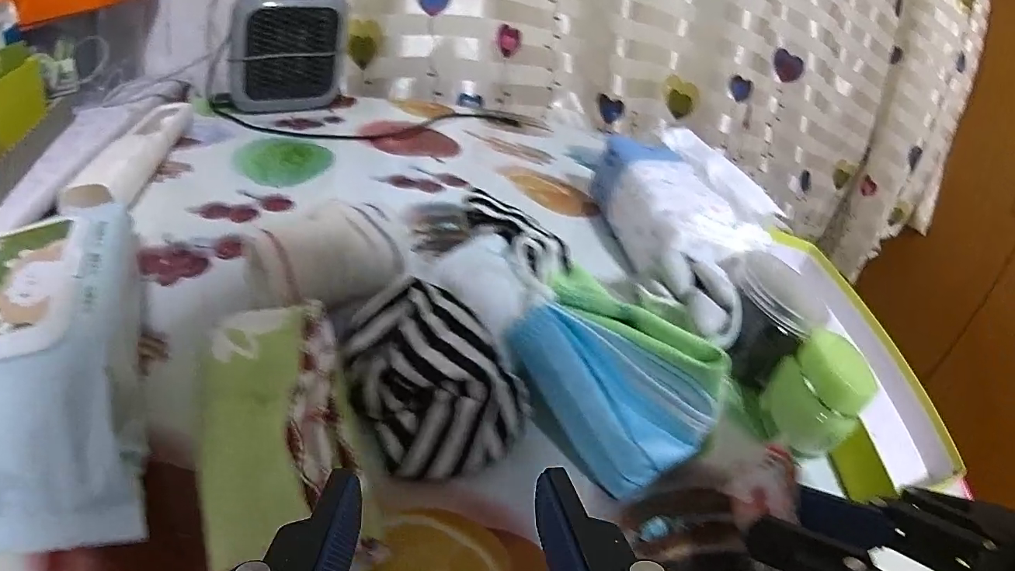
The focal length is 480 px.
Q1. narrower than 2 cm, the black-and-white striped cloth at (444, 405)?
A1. No

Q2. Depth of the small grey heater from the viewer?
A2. Approximately 36.5 cm

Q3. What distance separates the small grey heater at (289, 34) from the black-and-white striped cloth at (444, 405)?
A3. Approximately 40.8 cm

